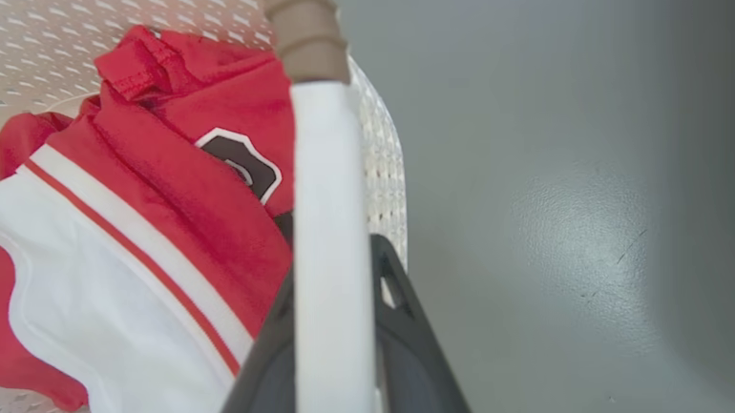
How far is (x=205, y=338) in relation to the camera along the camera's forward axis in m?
0.138

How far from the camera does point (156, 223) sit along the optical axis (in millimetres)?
144

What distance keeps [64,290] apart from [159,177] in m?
0.052

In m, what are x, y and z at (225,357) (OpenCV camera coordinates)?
(-0.043, 0.046, 0.138)

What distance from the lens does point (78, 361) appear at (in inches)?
6.13

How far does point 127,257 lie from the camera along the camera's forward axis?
142mm

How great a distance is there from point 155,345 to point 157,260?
27mm

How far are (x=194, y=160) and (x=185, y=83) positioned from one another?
3.2 centimetres

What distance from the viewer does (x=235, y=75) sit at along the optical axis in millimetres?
161

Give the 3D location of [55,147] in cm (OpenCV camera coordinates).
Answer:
(-11.0, -2.1, 15.4)

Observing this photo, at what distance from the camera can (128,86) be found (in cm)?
16.0

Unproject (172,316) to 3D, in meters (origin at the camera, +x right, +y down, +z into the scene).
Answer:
(-0.061, 0.034, 0.141)

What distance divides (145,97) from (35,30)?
61mm

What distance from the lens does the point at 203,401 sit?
0.471 ft

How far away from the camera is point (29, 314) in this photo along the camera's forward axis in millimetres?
157

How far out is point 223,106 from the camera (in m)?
0.159
